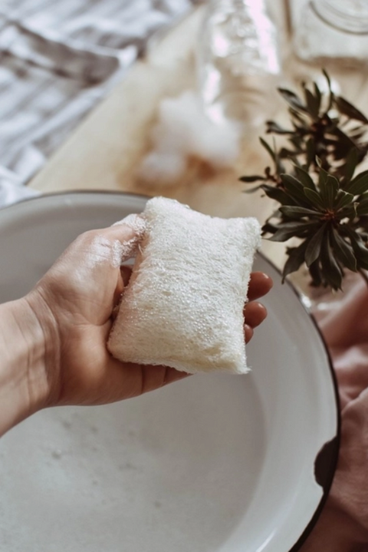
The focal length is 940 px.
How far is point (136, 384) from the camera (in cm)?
74.8
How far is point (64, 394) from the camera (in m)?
0.731
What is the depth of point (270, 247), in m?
0.931
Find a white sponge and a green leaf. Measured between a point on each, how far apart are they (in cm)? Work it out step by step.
White sponge: at (188, 291), depth ≈ 71.2 cm
Green leaf: at (293, 230), depth ≈ 72.8 cm
Offset across the image ≈ 9.4 cm
Depth offset = 72.8 − 71.2 = 1.6 cm
Total distance = √(offset across the image² + depth offset²) = √(9.4² + 1.6²) = 9.5 cm
